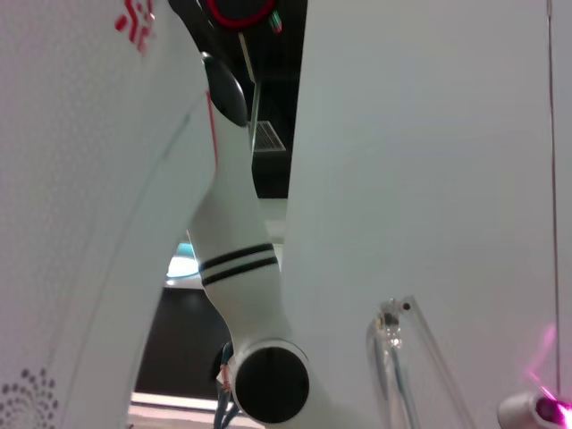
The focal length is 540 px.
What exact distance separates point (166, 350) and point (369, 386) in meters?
4.62

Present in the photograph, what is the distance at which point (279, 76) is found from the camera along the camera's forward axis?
2.95 metres

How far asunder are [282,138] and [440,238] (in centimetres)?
223.5

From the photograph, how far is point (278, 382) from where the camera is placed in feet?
1.31

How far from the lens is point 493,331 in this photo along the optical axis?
0.73 metres

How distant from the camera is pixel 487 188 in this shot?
783mm

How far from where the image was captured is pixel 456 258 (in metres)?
0.77

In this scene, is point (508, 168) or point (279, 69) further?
point (279, 69)

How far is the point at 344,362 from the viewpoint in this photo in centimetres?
78.2

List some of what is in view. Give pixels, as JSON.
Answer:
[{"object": "glasses", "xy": [393, 333]}]

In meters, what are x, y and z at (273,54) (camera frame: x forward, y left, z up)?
(2.976, 0.099, 0.885)

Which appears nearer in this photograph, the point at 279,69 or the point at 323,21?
the point at 323,21

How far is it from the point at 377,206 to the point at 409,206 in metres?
0.05

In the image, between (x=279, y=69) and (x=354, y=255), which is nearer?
(x=354, y=255)

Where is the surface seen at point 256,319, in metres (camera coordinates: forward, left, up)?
(0.436, 0.028, -0.083)

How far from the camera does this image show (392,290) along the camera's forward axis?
78.5 cm

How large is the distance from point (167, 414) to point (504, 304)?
15.440ft

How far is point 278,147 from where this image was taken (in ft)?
9.89
